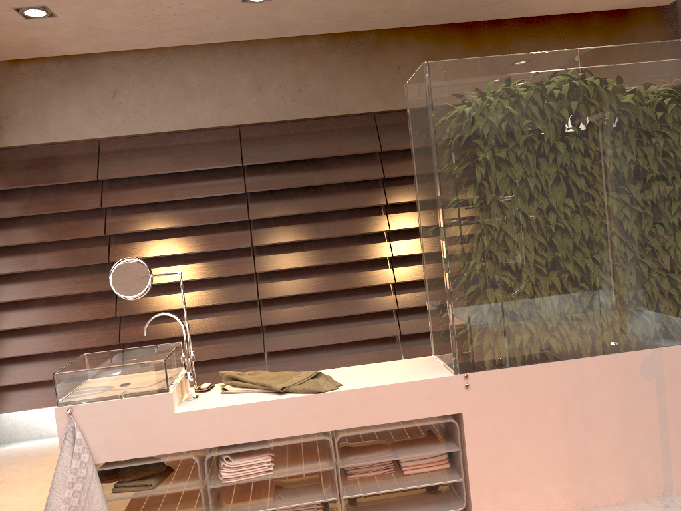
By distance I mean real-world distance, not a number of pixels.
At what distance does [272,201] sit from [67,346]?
67.9 inches

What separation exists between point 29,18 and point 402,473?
297 cm

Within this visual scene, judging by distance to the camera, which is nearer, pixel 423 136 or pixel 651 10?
pixel 423 136

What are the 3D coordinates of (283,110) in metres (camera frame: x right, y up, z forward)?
(-0.40, 1.03, 4.18)

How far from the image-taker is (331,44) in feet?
13.7

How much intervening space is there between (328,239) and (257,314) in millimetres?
741

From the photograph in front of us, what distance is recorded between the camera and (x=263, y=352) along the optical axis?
13.7 feet

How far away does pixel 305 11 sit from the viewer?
3.49 m

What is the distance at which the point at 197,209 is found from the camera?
414 centimetres

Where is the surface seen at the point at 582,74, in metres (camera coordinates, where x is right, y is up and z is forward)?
(0.93, 0.70, 2.27)

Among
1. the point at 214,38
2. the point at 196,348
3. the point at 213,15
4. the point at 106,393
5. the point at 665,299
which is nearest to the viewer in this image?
the point at 106,393

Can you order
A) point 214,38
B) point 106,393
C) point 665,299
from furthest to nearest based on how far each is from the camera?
point 214,38 → point 665,299 → point 106,393

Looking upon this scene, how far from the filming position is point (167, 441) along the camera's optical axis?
2.20 metres

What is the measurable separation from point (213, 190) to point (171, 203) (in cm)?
32

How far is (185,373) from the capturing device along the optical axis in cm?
235

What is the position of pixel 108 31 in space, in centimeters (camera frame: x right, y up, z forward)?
(-136, 131, 346)

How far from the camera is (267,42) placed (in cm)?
415

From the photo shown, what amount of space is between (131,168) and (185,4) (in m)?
1.30

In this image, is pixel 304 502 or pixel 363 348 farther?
pixel 363 348

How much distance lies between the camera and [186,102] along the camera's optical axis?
4.12 m

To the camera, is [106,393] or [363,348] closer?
[106,393]

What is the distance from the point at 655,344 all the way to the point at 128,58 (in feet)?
12.0

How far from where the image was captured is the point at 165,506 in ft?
7.74
